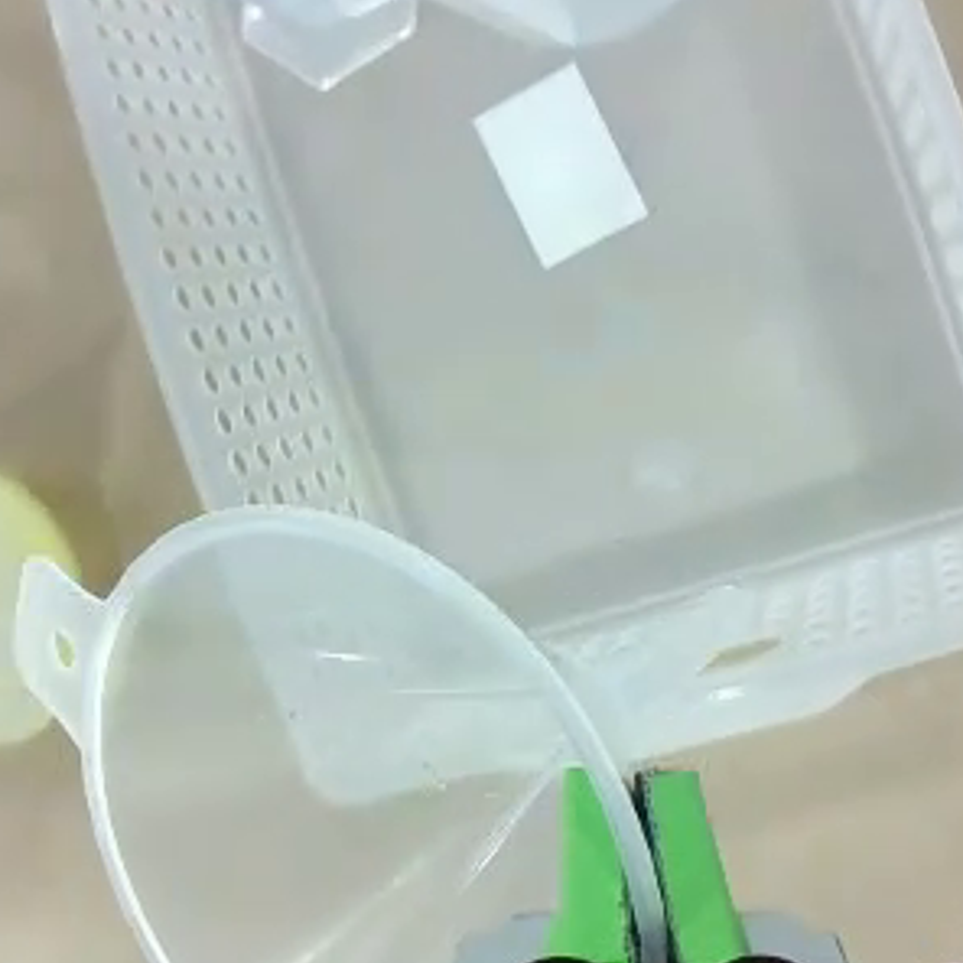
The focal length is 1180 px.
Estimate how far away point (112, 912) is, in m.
0.44
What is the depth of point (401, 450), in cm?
36.9
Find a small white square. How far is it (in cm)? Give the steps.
Position in the image: (548, 138)
Endpoints: (508, 192), (613, 139)
Apparent size = √((613 − 508)² + (192 − 139)²) = 118 px
Physical size ≈ 3.5 cm
Depth = focal length × physical size ÷ apparent size = 1180 × 3.5 ÷ 118 = 35.0 cm
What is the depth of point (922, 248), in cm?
32.0
